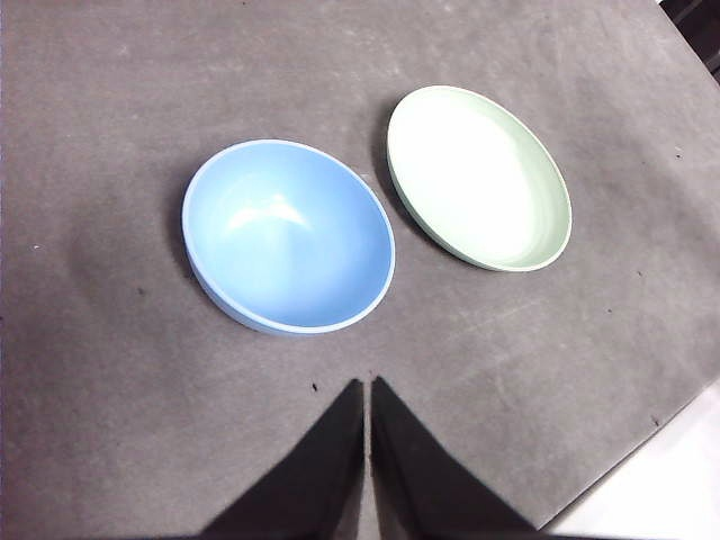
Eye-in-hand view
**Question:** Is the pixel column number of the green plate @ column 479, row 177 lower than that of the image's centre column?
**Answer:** no

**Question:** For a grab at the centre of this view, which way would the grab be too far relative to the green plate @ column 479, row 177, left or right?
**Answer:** left

